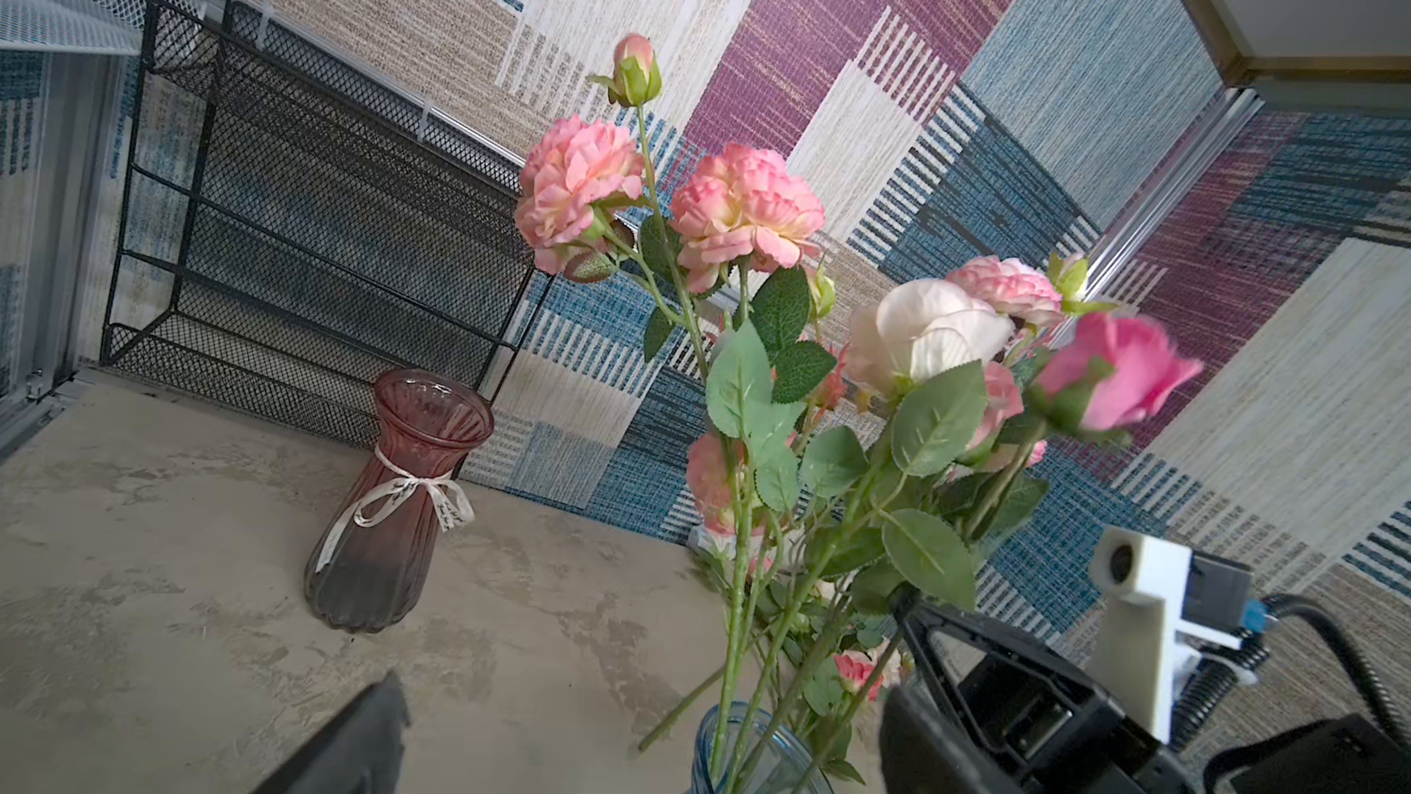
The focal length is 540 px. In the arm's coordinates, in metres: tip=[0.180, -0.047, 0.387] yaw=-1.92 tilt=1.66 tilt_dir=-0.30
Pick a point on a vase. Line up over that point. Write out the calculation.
Vase: pixel (405, 501)
Going straight down, the gripper lands: below the picture
Gap right in the picture ≈ -0.093 m
Gap up in the picture ≈ 0.325 m
Picture right, in the arm's axes = (cos(yaw), sin(yaw)) = (cos(-1.92), sin(-1.92)) = (-0.342, -0.940)
Picture up, in the arm's axes = (-sin(yaw), cos(yaw)) = (0.940, -0.342)
Move = gap right * picture right + gap up * picture up = -0.093 * (-0.342, -0.940) + 0.325 * (0.940, -0.342) = (0.337, -0.024) m
New position = tip + move = (0.180, -0.047) + (0.337, -0.024) = (0.517, -0.071) m
Distance to move = sqrt(0.337^2 + (-0.024)^2) = 0.338 m
Lined up to begin with (within 0.02 m)? 0.338 >= 0.02, so no
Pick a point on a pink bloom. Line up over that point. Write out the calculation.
Pink bloom: pixel (1010, 285)
Going straight down, the gripper lands: below the picture
Gap right in the picture ≈ 0.196 m
Gap up in the picture ≈ 0.276 m
Picture right, in the arm's axes = (cos(yaw), sin(yaw)) = (cos(-1.92), sin(-1.92)) = (-0.342, -0.940)
Picture up, in the arm's axes = (-sin(yaw), cos(yaw)) = (0.940, -0.342)
Move = gap right * picture right + gap up * picture up = 0.196 * (-0.342, -0.940) + 0.276 * (0.940, -0.342) = (0.192, -0.279) m
New position = tip + move = (0.180, -0.047) + (0.192, -0.279) = (0.372, -0.326) m
Distance to move = sqrt(0.192^2 + (-0.279)^2) = 0.339 m
Lined up to begin with (within 0.02 m)? 0.339 >= 0.02, so no
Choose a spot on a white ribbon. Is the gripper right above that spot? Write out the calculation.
White ribbon: pixel (454, 508)
Going straight down, the gripper lands: below the picture
Gap right in the picture ≈ -0.057 m
Gap up in the picture ≈ 0.332 m
Picture right, in the arm's axes = (cos(yaw), sin(yaw)) = (cos(-1.92), sin(-1.92)) = (-0.342, -0.940)
Picture up, in the arm's axes = (-sin(yaw), cos(yaw)) = (0.940, -0.342)
Move = gap right * picture right + gap up * picture up = -0.057 * (-0.342, -0.940) + 0.332 * (0.940, -0.342) = (0.332, -0.060) m
New position = tip + move = (0.180, -0.047) + (0.332, -0.060) = (0.512, -0.107) m
Distance to move = sqrt(0.332^2 + (-0.060)^2) = 0.337 m
Lined up (within 0.02 m)? 0.337 >= 0.02, so no
